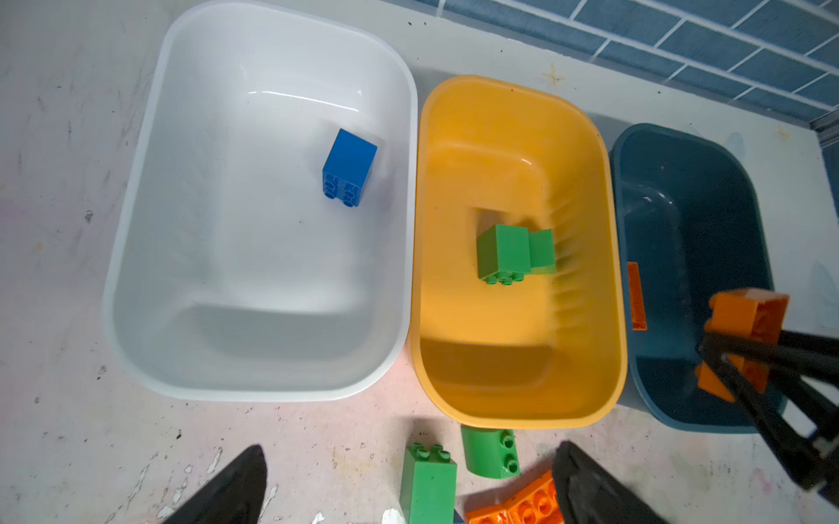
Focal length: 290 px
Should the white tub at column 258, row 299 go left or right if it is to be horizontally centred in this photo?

right

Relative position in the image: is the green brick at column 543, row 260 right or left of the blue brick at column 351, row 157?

right

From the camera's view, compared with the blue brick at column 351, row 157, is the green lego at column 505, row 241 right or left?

right

